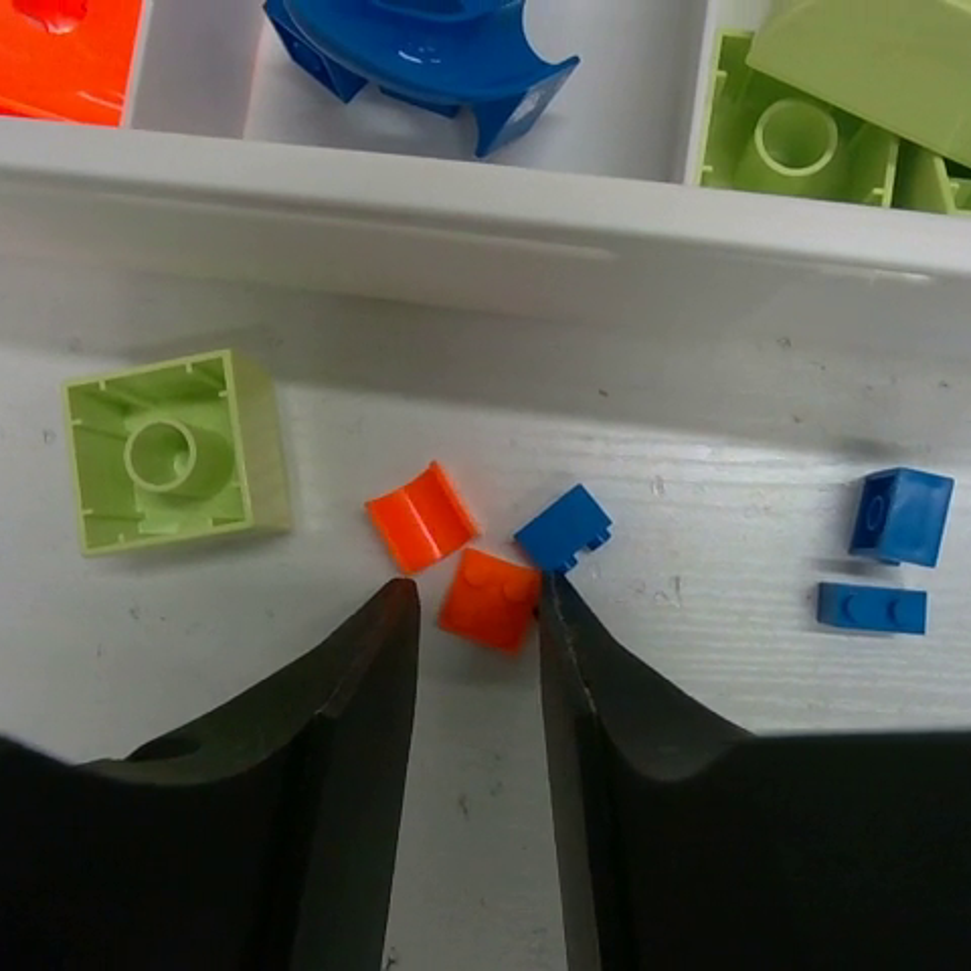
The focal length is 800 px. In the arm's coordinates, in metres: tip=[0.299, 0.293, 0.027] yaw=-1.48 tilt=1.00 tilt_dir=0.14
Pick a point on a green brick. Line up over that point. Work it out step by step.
Green brick: at (174, 439)
Spot straight below the gripper: (478, 594)
Gap right in the image ≈ -0.053 m
Gap up in the image ≈ 0.028 m
Image right, in the arm's axes = (cos(yaw), sin(yaw)) = (cos(-1.48), sin(-1.48)) = (0.091, -0.996)
Image up, in the arm's axes = (-sin(yaw), cos(yaw)) = (0.996, 0.091)
Move = gap right * image right + gap up * image up = -0.053 * (0.091, -0.996) + 0.028 * (0.996, 0.091) = (0.023, 0.055) m
New position = tip + move = (0.299, 0.293) + (0.023, 0.055) = (0.322, 0.348) m
Length of the move = sqrt(0.023^2 + 0.055^2) = 0.060 m
Lined up before the move (within 0.02 m)? 0.060 >= 0.02, so no
